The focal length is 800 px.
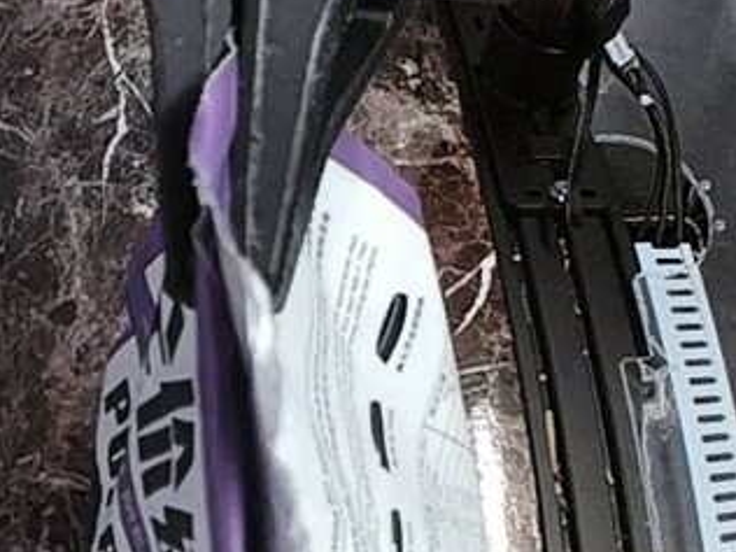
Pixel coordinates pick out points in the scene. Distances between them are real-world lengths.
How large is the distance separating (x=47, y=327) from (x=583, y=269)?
30.1cm

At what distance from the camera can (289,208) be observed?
0.093 metres

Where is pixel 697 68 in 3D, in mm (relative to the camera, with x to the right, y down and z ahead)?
(249, -155, 555)

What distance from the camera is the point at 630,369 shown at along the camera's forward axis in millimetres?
422

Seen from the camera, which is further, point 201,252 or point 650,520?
point 650,520

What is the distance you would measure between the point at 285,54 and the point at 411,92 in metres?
0.432

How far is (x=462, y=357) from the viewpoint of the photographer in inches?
16.51

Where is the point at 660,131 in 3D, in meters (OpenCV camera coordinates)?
(0.192, -0.095, 0.496)

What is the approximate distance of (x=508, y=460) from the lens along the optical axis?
39.4 cm

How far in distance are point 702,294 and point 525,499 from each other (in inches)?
6.76

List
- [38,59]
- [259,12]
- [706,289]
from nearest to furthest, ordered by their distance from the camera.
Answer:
[259,12] < [706,289] < [38,59]

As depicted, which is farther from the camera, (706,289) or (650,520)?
(706,289)

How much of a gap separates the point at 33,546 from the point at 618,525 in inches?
11.56

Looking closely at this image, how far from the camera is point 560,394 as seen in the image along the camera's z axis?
1.355 feet

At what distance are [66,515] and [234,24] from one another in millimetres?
326

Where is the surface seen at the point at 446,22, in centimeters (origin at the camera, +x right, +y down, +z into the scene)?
(5.9, -17.8, 54.9)

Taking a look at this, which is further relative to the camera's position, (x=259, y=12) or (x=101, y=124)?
(x=101, y=124)

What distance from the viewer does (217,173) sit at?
0.090 meters

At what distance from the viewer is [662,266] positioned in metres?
0.460

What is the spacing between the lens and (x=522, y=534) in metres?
0.375

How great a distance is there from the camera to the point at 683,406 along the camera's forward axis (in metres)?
0.415

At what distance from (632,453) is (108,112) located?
0.368m

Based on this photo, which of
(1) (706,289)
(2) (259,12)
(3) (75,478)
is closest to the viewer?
(2) (259,12)
